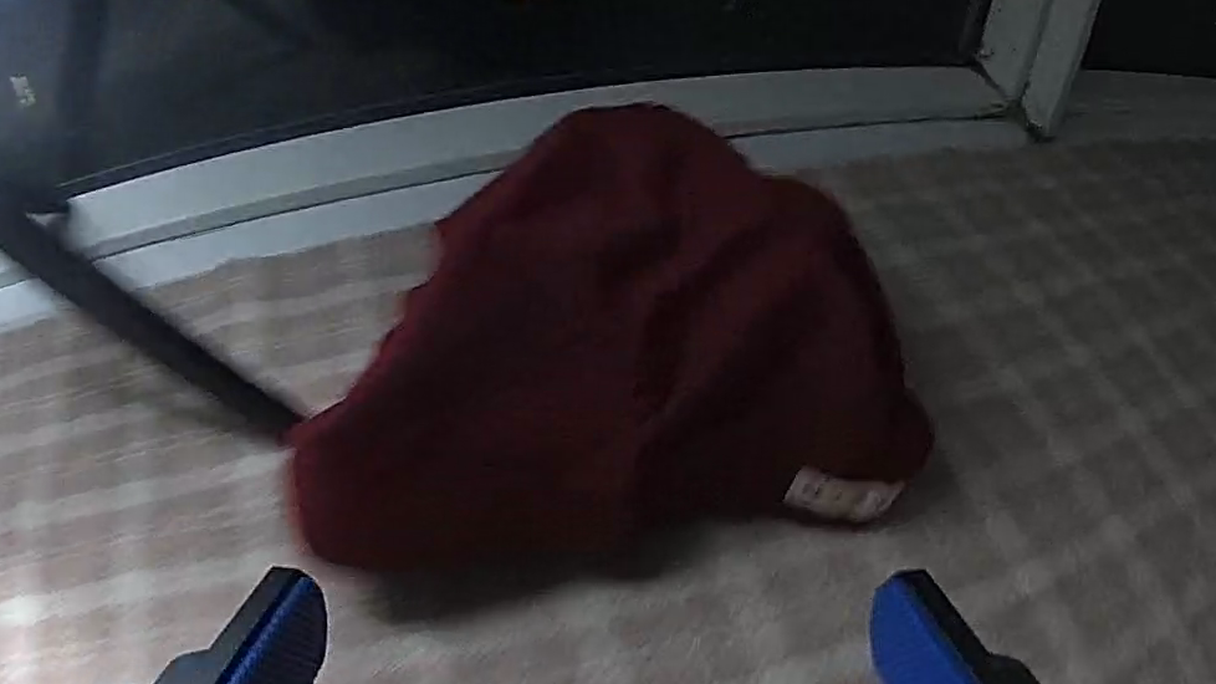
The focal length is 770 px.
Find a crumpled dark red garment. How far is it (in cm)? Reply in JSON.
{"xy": [632, 357], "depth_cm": 20.3}
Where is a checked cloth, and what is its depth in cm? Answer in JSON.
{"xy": [1154, 432], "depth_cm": 25.6}
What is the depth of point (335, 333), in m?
0.288
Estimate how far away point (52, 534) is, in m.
0.220
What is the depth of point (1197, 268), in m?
0.332
